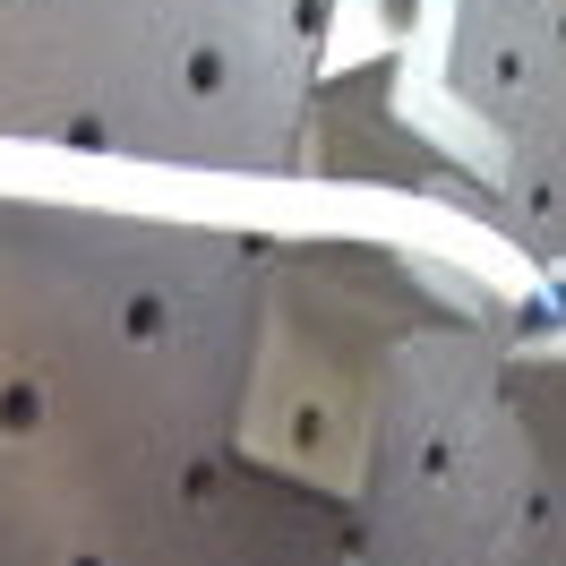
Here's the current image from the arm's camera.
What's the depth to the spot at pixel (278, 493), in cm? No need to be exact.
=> Roughly 16 cm
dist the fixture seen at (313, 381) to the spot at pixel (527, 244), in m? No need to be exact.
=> Roughly 0.06 m
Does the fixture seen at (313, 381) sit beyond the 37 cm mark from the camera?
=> No
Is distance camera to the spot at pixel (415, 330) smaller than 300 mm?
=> Yes
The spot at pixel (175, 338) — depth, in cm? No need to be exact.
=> Roughly 15 cm
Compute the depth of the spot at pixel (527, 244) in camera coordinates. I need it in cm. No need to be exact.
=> Roughly 20 cm
